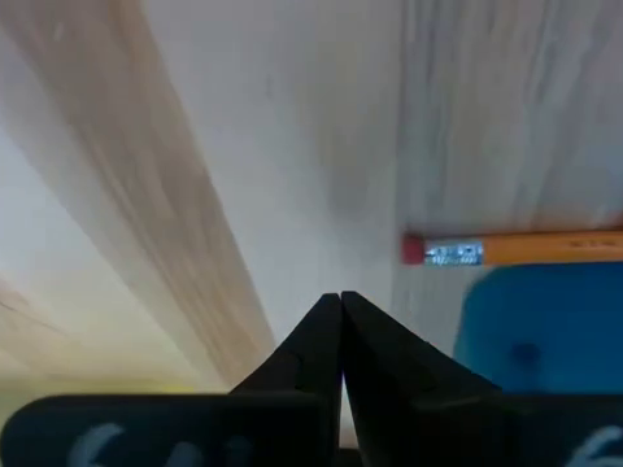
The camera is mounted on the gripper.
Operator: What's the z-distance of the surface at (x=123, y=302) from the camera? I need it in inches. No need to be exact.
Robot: 6 in, roughly.
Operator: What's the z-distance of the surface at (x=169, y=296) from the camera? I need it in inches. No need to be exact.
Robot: 5 in, roughly.
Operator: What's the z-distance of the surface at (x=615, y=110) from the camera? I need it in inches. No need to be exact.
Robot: 3 in, roughly.
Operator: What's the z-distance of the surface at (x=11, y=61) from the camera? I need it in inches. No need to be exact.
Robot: 3 in, roughly.
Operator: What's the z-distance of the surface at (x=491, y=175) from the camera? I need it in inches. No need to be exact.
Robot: 4 in, roughly.
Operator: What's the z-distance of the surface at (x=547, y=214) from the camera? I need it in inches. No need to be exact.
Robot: 4 in, roughly.
